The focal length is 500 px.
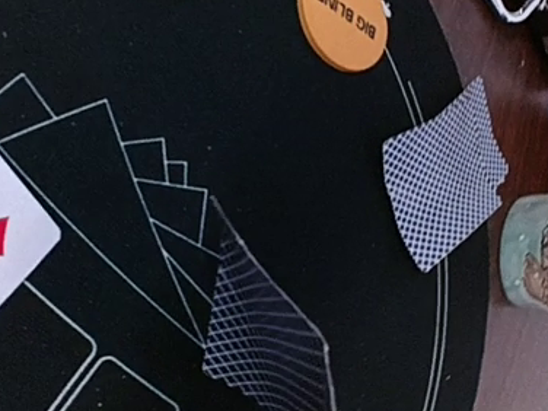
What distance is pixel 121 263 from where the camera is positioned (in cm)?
13.8

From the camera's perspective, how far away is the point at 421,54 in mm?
226

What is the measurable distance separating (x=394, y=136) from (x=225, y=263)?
0.325ft

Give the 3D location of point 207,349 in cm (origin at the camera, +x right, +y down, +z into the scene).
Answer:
(-2.2, 4.6, 15.5)

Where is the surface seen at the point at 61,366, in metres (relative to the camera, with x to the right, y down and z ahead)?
(-0.060, 0.046, 0.126)

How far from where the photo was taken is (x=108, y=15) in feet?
0.44

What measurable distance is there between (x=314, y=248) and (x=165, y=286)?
0.06 m

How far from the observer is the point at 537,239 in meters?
0.26

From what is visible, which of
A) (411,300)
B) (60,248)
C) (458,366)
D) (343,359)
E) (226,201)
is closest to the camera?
(60,248)

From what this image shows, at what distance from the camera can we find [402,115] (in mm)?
216

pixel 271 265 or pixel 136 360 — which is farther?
pixel 271 265

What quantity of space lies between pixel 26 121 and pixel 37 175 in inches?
0.58

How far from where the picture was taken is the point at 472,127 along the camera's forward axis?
0.813ft

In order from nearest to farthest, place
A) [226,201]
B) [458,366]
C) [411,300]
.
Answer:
[226,201] → [411,300] → [458,366]

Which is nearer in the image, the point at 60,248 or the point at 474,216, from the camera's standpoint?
the point at 60,248

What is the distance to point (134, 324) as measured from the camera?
0.14 meters

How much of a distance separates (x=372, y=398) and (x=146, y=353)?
10.9 centimetres

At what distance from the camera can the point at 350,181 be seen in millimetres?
194

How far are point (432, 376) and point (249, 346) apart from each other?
119 mm

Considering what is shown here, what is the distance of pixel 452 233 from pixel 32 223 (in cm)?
17.8

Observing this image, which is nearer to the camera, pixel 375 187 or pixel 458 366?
pixel 375 187

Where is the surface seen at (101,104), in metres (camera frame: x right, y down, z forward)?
(-0.050, -0.028, 0.134)

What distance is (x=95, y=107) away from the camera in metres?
0.13
